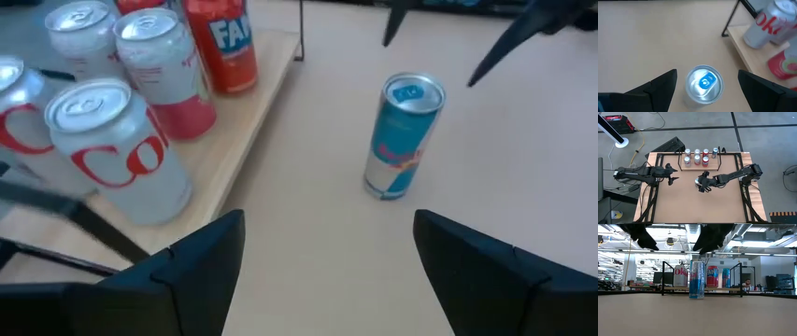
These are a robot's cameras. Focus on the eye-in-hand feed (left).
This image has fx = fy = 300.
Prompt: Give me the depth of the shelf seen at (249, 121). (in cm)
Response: 36.3 centimeters

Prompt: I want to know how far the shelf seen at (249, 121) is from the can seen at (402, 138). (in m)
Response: 0.183 meters

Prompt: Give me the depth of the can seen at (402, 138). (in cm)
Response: 26.5 centimeters

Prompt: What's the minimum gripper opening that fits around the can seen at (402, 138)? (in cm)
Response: 4.9 centimeters

